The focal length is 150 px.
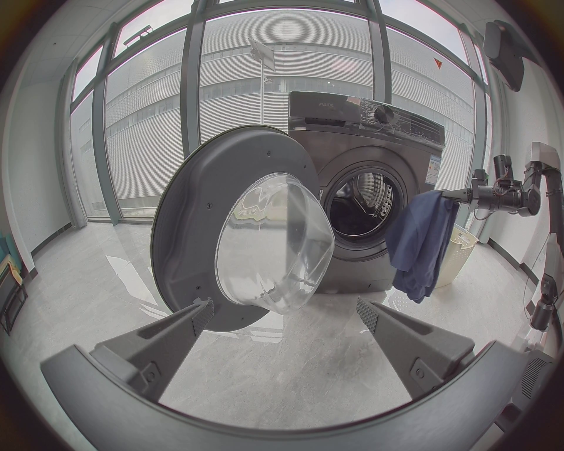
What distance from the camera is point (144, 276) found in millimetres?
759

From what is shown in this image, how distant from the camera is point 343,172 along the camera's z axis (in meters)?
0.463

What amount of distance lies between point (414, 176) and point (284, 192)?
506 millimetres

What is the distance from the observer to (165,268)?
6.39 inches

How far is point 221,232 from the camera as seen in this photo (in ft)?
0.691

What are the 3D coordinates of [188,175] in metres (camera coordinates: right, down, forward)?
(-0.111, -0.060, 0.160)

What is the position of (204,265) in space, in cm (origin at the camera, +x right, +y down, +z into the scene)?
(-11.0, 5.7, 20.0)

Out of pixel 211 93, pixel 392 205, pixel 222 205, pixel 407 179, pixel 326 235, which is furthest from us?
pixel 211 93

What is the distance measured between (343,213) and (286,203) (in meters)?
0.546

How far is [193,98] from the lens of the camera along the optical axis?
875 millimetres

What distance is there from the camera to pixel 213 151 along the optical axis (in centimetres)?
17.2

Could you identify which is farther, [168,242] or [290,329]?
[290,329]

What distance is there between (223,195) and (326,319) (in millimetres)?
681

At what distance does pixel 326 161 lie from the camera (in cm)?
44.6

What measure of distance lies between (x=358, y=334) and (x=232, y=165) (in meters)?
0.754

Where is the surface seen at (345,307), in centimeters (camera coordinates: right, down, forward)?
(31.3, 40.1, 65.6)

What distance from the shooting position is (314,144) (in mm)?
425

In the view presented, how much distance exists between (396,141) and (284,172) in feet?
1.346

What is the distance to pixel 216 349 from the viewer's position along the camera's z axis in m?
0.469

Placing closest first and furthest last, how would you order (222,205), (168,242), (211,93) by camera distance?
(168,242) → (222,205) → (211,93)

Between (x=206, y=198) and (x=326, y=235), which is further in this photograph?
(x=326, y=235)

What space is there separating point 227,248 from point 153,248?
0.338 ft
